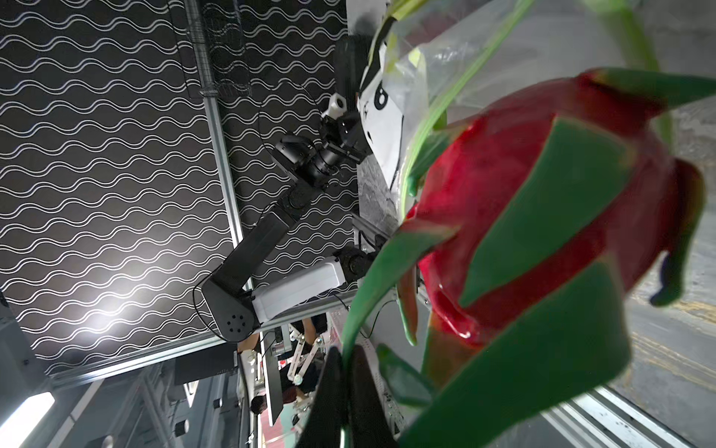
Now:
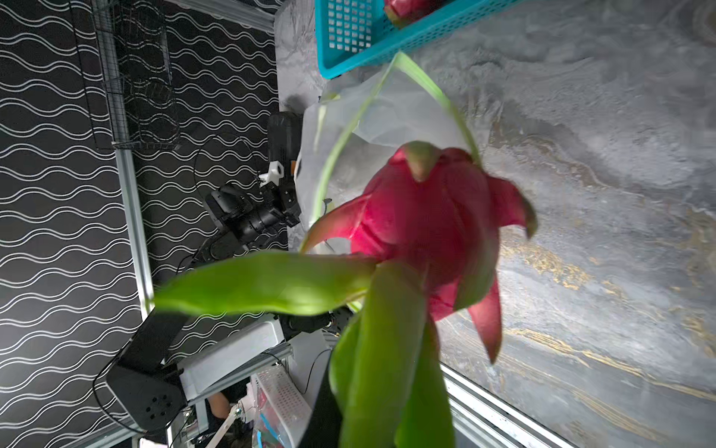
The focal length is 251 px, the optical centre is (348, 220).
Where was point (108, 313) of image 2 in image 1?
[211, 242]
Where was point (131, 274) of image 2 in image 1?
[224, 212]
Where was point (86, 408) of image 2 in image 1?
[203, 312]
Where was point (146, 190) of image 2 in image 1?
[230, 137]
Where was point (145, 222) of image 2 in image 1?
[231, 166]
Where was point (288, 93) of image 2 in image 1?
[356, 17]
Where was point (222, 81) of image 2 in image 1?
[291, 17]
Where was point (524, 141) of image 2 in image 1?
out of view
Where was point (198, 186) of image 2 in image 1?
[273, 132]
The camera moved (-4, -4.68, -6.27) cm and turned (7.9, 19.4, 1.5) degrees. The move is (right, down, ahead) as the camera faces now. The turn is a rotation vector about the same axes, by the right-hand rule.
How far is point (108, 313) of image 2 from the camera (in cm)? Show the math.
Same point in image 1: (211, 242)
Lens distortion: small
Corrected for the turn = (211, 242) rotated by (-7.9, -19.4, -1.5) degrees = (63, 297)
Disparity in x = 63 - 108 = -45 px
Pixels from centre = 63 - 348 = -285 px
Depth = (focal length * move right - pixels from centre * move ahead) / disparity = (251 * (-4) - (-285) * (-6.27)) / (-45) = (-1004 - 1786.95) / (-45) = -2790.95 / (-45) = 62.0 cm
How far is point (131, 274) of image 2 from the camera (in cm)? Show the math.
Same point in image 1: (224, 212)
Lens distortion: small
Corrected for the turn = (224, 212) rotated by (-7.9, -19.4, -1.5) degrees = (90, 255)
Disparity in x = 90 - 131 = -41 px
Pixels from centre = 90 - 348 = -258 px
Depth = (focal length * move right - pixels from centre * move ahead) / disparity = (251 * (-4) - (-258) * (-6.27)) / (-41) = (-1004 - 1617.66) / (-41) = -2621.66 / (-41) = 63.9 cm
